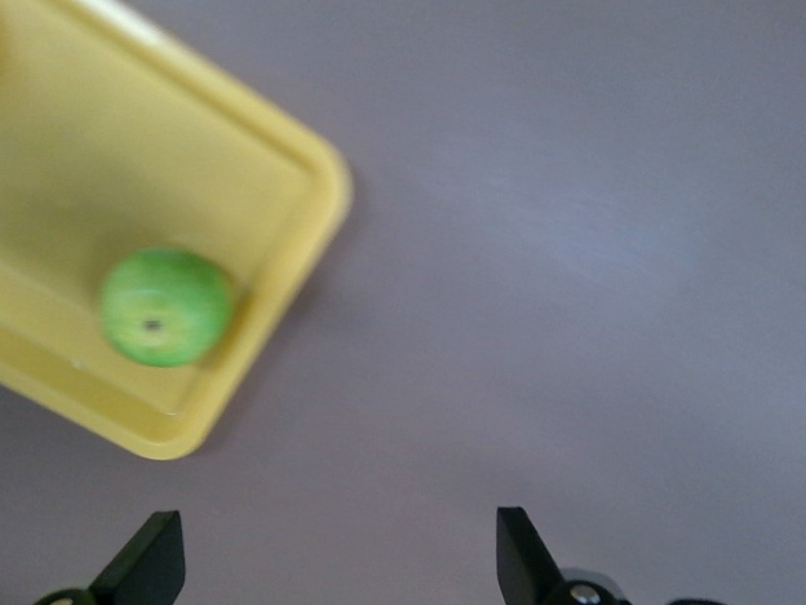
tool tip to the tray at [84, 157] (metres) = 0.322
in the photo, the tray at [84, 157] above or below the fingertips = above
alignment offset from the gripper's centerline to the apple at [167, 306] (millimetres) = left by 111, then up by 52
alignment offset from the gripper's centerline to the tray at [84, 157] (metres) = left by 0.185, then up by 0.150
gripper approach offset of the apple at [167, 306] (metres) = 0.160
